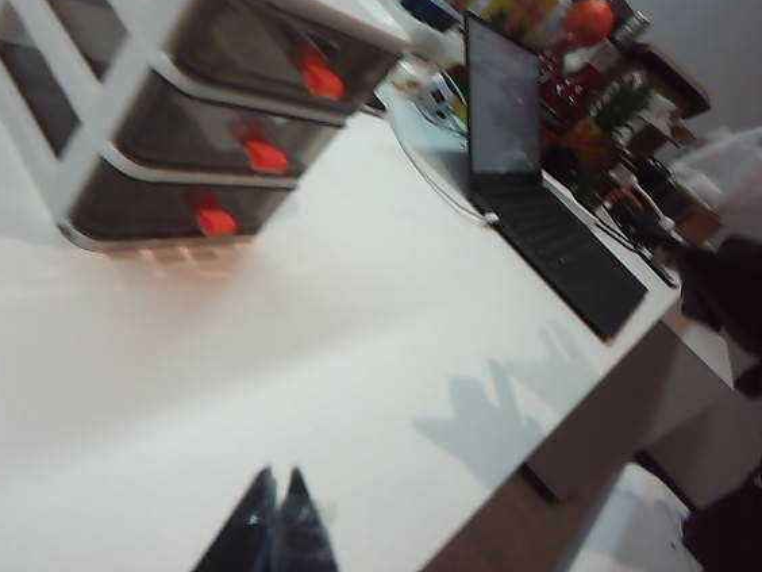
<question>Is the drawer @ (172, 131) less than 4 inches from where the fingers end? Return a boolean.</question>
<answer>false</answer>
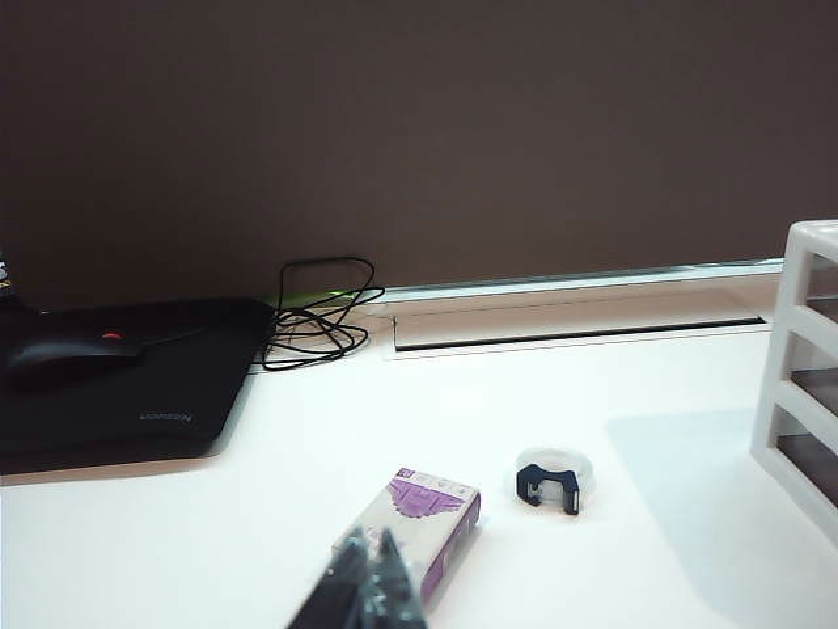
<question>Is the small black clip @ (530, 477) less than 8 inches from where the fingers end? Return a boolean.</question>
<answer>false</answer>
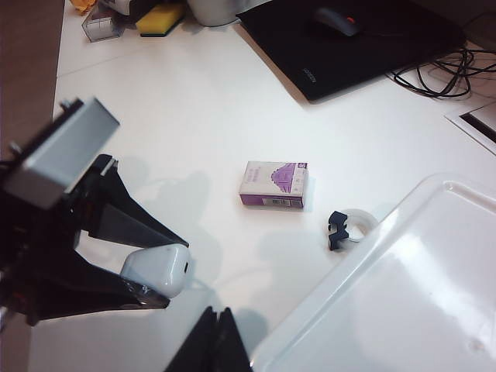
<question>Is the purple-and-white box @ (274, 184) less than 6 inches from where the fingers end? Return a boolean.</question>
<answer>false</answer>
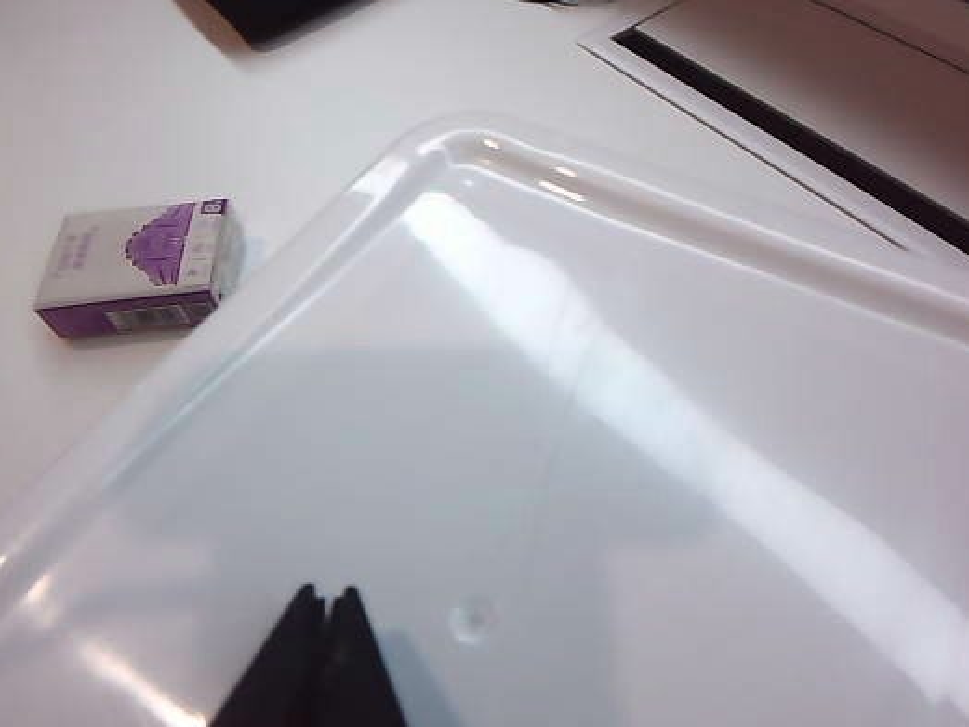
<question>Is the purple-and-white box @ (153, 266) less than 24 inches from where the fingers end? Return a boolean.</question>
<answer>true</answer>
